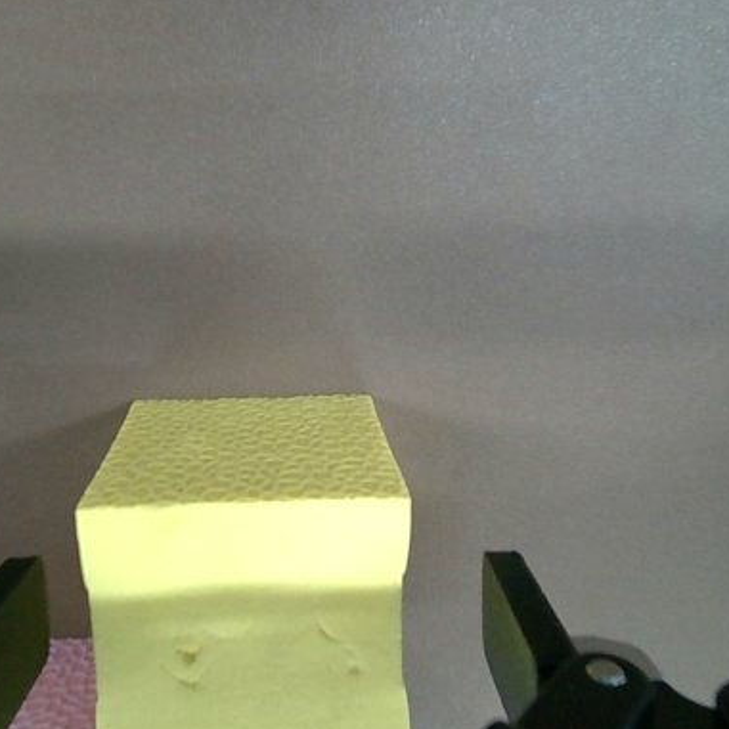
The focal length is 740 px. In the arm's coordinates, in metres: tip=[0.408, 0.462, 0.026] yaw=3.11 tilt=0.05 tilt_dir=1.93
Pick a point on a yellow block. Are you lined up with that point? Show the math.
Yellow block: pixel (247, 592)
Going straight down, the gripper lands at: (265, 567)
Error right in the picture ≈ -0.001 m
Error up in the picture ≈ 0.014 m (as if seen from straight overhead; perspective puts the point's pixel below the landing spot)
Picture right, in the arm's axes = (cos(yaw), sin(yaw)) = (cos(3.11), sin(3.11)) = (-1.000, 0.032)
Picture up, in the arm's axes = (-sin(yaw), cos(yaw)) = (-0.032, -1.000)
Move = error right × picture right + error up × picture up = -0.001 × (-1.000, 0.032) + 0.014 × (-0.032, -1.000) = (0.001, -0.014) m
New position = tip + move = (0.408, 0.462) + (0.001, -0.014) = (0.409, 0.448) m
Distance to move = √(0.001² + (-0.014)²) = 0.014 m
Lined up (within 0.02 m)? 0.014 < 0.02, so yes
